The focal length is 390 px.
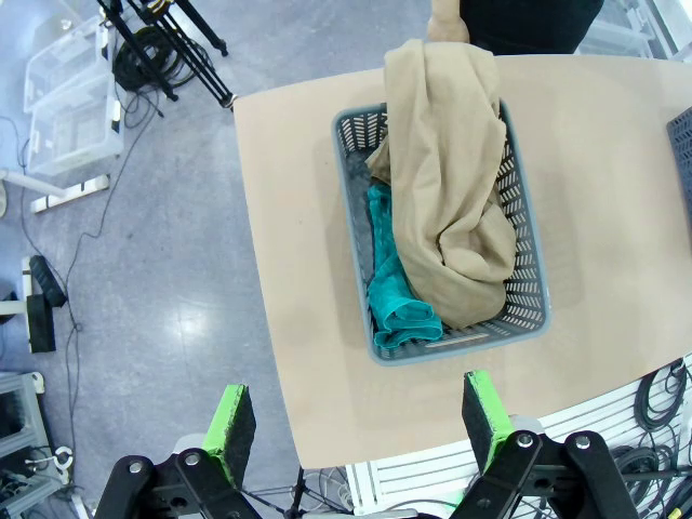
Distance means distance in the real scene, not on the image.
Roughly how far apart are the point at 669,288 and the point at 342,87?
2.230ft

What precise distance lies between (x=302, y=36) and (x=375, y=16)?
1.100 feet

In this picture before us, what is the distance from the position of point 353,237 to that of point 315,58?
4.373 feet

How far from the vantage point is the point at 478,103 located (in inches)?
14.96

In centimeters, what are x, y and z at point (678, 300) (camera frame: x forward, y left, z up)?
(53.3, -62.1, -7.2)

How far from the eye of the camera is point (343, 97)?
0.57 metres

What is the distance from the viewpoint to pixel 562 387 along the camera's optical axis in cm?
53.6

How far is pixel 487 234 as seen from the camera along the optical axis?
0.46 metres

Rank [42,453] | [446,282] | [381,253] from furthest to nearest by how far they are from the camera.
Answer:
[42,453]
[381,253]
[446,282]

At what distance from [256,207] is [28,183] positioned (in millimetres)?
1336

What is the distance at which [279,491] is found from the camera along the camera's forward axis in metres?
1.40

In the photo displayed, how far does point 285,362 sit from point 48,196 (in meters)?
1.67

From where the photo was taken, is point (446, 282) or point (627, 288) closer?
point (446, 282)

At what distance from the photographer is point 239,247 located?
145.3 cm

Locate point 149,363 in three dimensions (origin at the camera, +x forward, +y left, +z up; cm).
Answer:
(144.6, 80.9, -42.5)

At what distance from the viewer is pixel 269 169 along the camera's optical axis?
569mm

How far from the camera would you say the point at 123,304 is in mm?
1463

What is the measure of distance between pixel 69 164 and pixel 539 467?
1.94m

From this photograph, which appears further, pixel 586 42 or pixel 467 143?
pixel 586 42

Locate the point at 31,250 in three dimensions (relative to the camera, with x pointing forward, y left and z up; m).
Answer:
(1.494, 1.553, 0.055)

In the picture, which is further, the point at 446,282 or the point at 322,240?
the point at 322,240

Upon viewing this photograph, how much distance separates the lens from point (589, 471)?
0.07 metres

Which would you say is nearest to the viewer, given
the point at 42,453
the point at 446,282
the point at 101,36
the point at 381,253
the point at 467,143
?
the point at 467,143
